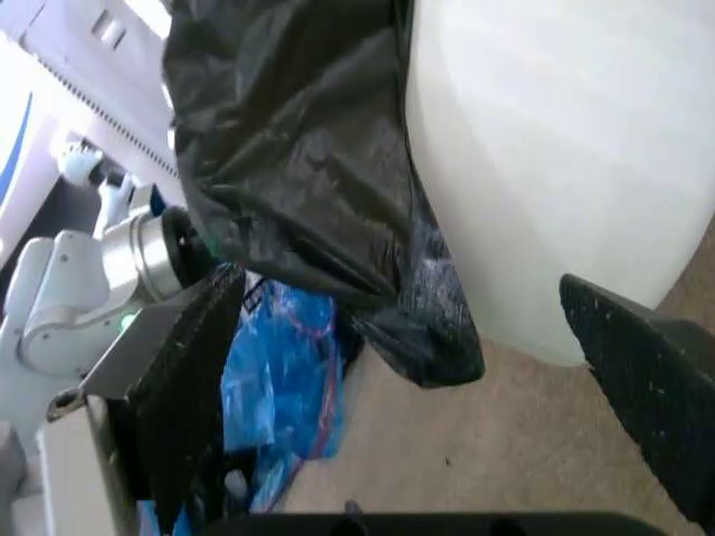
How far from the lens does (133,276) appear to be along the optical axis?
0.34m

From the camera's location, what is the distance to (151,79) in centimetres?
123.5

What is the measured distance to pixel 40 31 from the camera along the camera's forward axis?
1.10m

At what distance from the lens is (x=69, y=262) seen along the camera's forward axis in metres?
0.33

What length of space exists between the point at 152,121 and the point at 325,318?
3.003 feet

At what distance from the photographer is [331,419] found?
0.75m

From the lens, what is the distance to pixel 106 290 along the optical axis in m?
0.34

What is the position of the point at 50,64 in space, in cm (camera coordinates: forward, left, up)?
(110.3, 93.5, 48.4)

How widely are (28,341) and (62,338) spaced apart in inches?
1.22

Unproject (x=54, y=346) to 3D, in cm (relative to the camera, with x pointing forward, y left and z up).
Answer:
(32.7, 27.4, -5.1)

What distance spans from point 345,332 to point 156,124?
928mm

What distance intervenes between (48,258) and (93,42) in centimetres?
114.1

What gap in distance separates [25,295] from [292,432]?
0.53m

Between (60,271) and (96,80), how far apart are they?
3.626 feet

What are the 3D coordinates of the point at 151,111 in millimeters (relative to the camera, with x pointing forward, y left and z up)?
(1226, 691, 414)

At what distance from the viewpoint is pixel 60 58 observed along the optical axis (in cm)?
111.7

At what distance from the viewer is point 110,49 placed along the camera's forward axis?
3.885ft

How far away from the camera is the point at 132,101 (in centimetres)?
120.1
